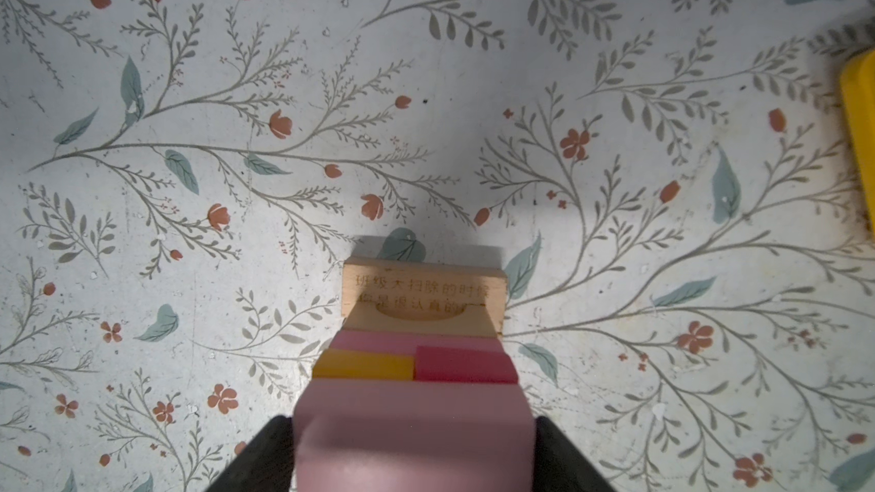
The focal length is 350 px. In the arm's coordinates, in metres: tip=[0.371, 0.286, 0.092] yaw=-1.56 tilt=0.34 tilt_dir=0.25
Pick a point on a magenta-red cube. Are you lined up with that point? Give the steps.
Magenta-red cube: pixel (463, 364)
Going straight down, the gripper lands at: (407, 435)
Error right in the image ≈ 0.015 m
Error up in the image ≈ 0.014 m
Image right, in the arm's axes = (cos(yaw), sin(yaw)) = (cos(-1.56), sin(-1.56)) = (0.011, -1.000)
Image up, in the arm's axes = (-sin(yaw), cos(yaw)) = (1.000, 0.011)
Move = error right × image right + error up × image up = 0.015 × (0.011, -1.000) + 0.014 × (1.000, 0.011) = (0.014, -0.015) m
Target = tip + move = (0.371, 0.286) + (0.014, -0.015) = (0.385, 0.271) m
Length of the move = √(0.014² + (-0.015)²) = 0.021 m
Lined up (within 0.02 m)? 0.021 ≥ 0.02, so no
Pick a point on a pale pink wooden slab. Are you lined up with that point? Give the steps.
Pale pink wooden slab: pixel (414, 450)
Going straight down, the gripper lands at: (407, 435)
Error right in the image ≈ 0.002 m
Error up in the image ≈ 0.004 m
Image right, in the arm's axes = (cos(yaw), sin(yaw)) = (cos(-1.56), sin(-1.56)) = (0.011, -1.000)
Image up, in the arm's axes = (-sin(yaw), cos(yaw)) = (1.000, 0.011)
Move = error right × image right + error up × image up = 0.002 × (0.011, -1.000) + 0.004 × (1.000, 0.011) = (0.004, -0.002) m
Target = tip + move = (0.371, 0.286) + (0.004, -0.002) = (0.375, 0.284) m
Length of the move = √(0.004² + (-0.002)²) = 0.004 m
Lined up (within 0.02 m)? 0.004 < 0.02, so yes
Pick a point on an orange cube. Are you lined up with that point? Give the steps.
Orange cube: pixel (362, 365)
Going straight down, the gripper lands at: (407, 435)
Error right in the image ≈ -0.015 m
Error up in the image ≈ 0.013 m
Image right, in the arm's axes = (cos(yaw), sin(yaw)) = (cos(-1.56), sin(-1.56)) = (0.011, -1.000)
Image up, in the arm's axes = (-sin(yaw), cos(yaw)) = (1.000, 0.011)
Move = error right × image right + error up × image up = -0.015 × (0.011, -1.000) + 0.013 × (1.000, 0.011) = (0.013, 0.015) m
Target = tip + move = (0.371, 0.286) + (0.013, 0.015) = (0.384, 0.301) m
Length of the move = √(0.013² + 0.015²) = 0.01985 m
Lined up (within 0.02 m)? 0.01985 < 0.02, so yes
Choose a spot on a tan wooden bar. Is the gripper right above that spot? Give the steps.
Tan wooden bar: pixel (421, 284)
Going straight down, the gripper lands at: (407, 435)
Error right in the image ≈ 0.000 m
Error up in the image ≈ 0.022 m
Image right, in the arm's axes = (cos(yaw), sin(yaw)) = (cos(-1.56), sin(-1.56)) = (0.011, -1.000)
Image up, in the arm's axes = (-sin(yaw), cos(yaw)) = (1.000, 0.011)
Move = error right × image right + error up × image up = 0.000 × (0.011, -1.000) + 0.022 × (1.000, 0.011) = (0.022, 0.000) m
Target = tip + move = (0.371, 0.286) + (0.022, 0.000) = (0.393, 0.286) m
Length of the move = √(0.022² + 0.000²) = 0.022 m
Lined up (within 0.02 m)? 0.022 ≥ 0.02, so no
